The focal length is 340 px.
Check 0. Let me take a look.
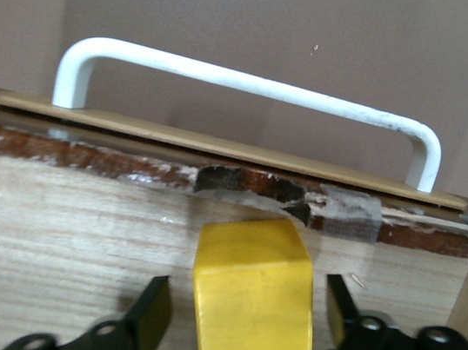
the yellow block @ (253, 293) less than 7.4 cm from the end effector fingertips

Yes.

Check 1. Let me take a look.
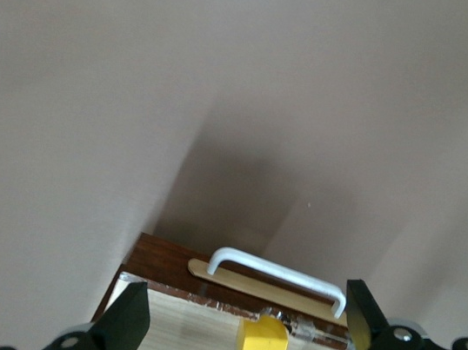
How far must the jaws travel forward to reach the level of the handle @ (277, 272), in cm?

18.9 cm more.

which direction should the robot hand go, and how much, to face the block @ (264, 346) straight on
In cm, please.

I'd say 0.6 cm right and 16.1 cm down.

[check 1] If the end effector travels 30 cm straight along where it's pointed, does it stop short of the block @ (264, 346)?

No.

